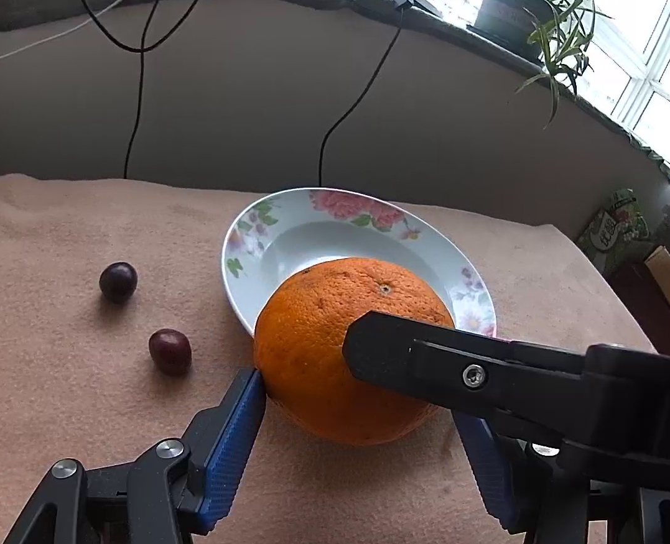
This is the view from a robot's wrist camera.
Query: I need the actual distance from the spot at pixel (x=212, y=67) to the spot at pixel (x=348, y=283), not the on-screen one.
Result: approx. 34.0 centimetres
Query: Could you check if the spot at pixel (x=583, y=219) is closer to the camera than 100 centimetres? (Y/N)
Result: Y
Query: Who's farther from the camera here, the spot at pixel (x=611, y=178) or the spot at pixel (x=288, y=439)?
Result: the spot at pixel (x=611, y=178)
Query: Verify: the spot at pixel (x=212, y=67) has smaller depth from the camera than the spot at pixel (x=494, y=75). (Y/N)
Result: Y
Query: Does the camera see the spot at pixel (x=259, y=261) from a shorter distance than the spot at pixel (x=348, y=283)? (Y/N)
Result: N
Query: Measure how far the spot at pixel (x=259, y=261) and the spot at pixel (x=288, y=439) are from each other.
Result: approx. 10.8 centimetres
